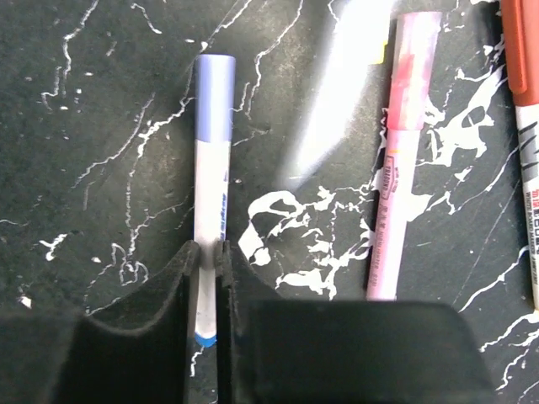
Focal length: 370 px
[INFO] the pink pen L/R of the gripper: right
[INFO] the red cap at (536, 88) L/R of the gripper: right
[INFO] gap fingertips the blue cap at (214, 65): 7.0 cm
[INFO] remaining end effector advance to the red cap at (536, 88): 2.7 cm
